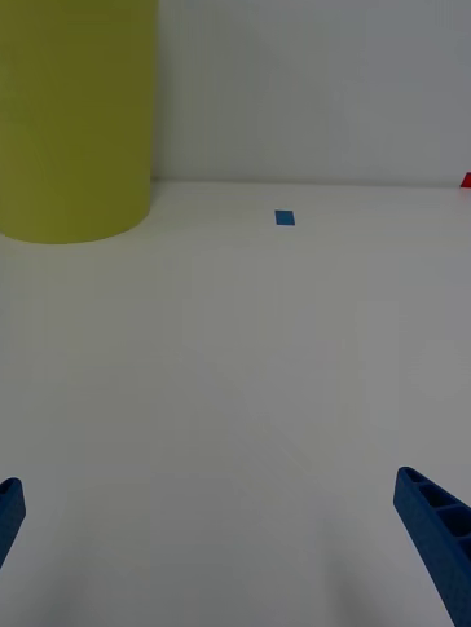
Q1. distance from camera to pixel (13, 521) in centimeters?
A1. 13.6 cm

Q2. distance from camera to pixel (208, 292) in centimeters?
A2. 38.9 cm

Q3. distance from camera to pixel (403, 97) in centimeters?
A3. 55.9 cm

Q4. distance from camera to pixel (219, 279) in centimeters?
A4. 40.7 cm

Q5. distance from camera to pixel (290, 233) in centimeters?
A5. 49.0 cm

